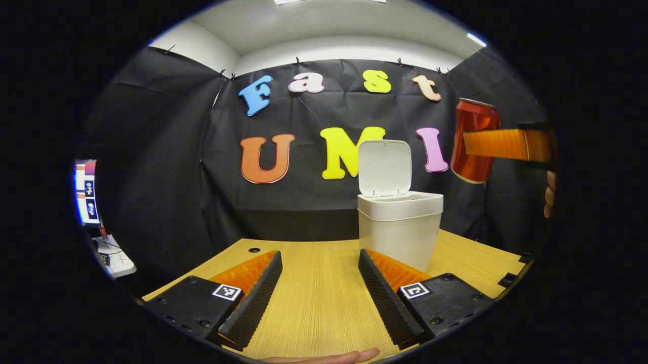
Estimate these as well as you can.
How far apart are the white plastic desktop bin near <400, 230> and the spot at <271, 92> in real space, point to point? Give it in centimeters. It comes to 100.4 centimeters.
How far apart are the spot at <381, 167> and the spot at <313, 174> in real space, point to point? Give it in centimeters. It comes to 37.2 centimeters.
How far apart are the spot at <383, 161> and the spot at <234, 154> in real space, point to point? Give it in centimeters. It comes to 72.2 centimeters.
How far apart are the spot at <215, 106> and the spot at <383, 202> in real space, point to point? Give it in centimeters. It comes to 109.4 centimeters.
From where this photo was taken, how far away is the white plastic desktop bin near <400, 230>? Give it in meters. I'd say 0.285 meters.
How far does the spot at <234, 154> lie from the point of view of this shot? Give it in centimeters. It's 75.0 centimeters away.
